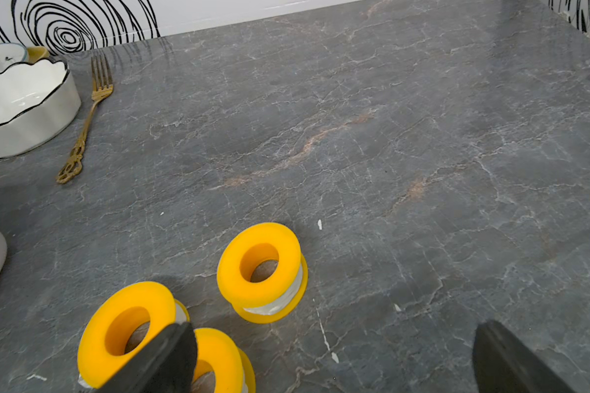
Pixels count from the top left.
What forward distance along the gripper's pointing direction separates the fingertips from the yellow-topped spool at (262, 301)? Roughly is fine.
Around 0.08m forward.
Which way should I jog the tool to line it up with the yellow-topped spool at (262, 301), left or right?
Looks like left.
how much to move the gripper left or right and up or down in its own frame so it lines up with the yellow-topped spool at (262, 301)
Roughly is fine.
Shift 0.05m left and 0.08m down.
